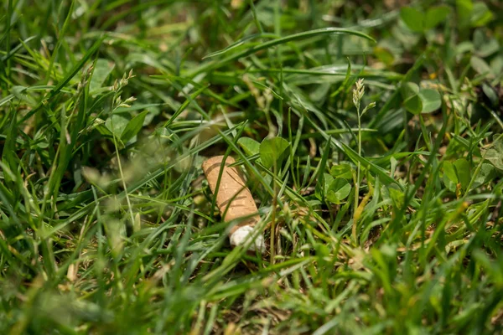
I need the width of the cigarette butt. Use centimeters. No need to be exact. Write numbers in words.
One centimetre
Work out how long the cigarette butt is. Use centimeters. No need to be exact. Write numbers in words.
Three centimetres
